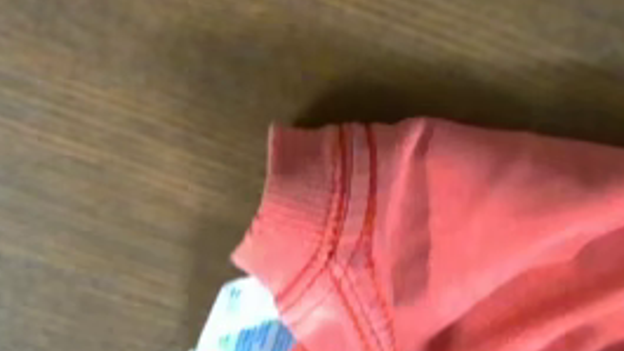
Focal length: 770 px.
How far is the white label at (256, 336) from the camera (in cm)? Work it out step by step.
True size: about 2.2 cm
Opposite edges: (210, 317), (288, 350)
Apparent size = sqrt((288 - 210)^2 + (350 - 317)^2) = 85 px
Distance from the camera = focal length * true size / apparent size = 770 * 2.2 / 85 = 19.9 cm
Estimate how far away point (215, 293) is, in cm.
19.5
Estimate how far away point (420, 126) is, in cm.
17.2
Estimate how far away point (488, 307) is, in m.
0.180
